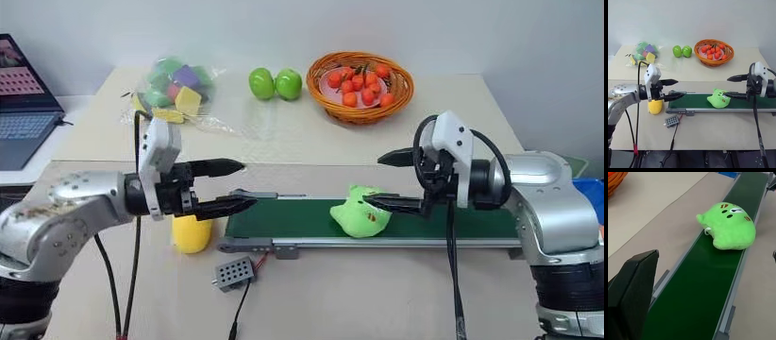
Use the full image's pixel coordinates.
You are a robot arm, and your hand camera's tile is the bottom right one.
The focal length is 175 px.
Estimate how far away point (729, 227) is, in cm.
25.0
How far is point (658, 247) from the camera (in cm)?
35.2
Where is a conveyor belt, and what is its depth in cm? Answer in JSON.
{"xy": [705, 284], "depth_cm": 20.2}
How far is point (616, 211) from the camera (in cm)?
41.0
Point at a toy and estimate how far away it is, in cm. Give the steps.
Position in the image: (729, 226)
Edge pixels: (712, 237), (748, 215)
Size in pixels = sqrt((748 - 712)**2 + (237 - 215)**2) = 42 px
Actual size ~ 6.4 cm
Depth = focal length * actual size / size in pixels = 175 * 6.4 / 42 = 26.7 cm
